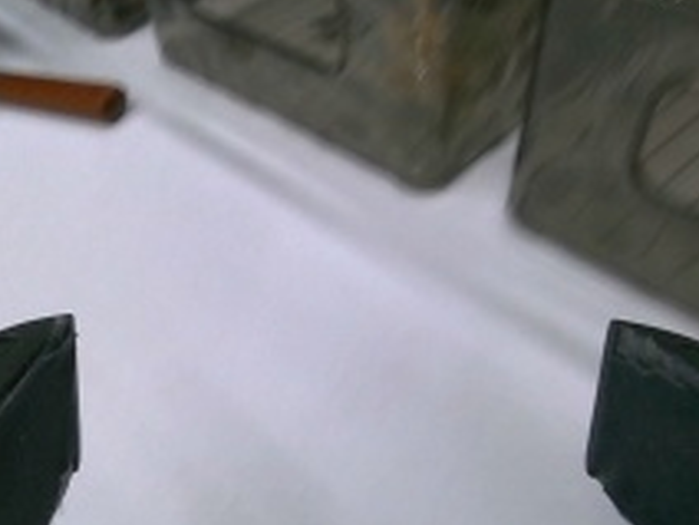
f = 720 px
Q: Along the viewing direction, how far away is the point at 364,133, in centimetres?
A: Depth: 23.6 centimetres.
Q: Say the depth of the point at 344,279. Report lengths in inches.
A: Roughly 8.2 inches from the viewpoint.
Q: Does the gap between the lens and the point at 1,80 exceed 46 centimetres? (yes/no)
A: No
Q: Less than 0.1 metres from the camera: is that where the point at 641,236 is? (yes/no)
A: No
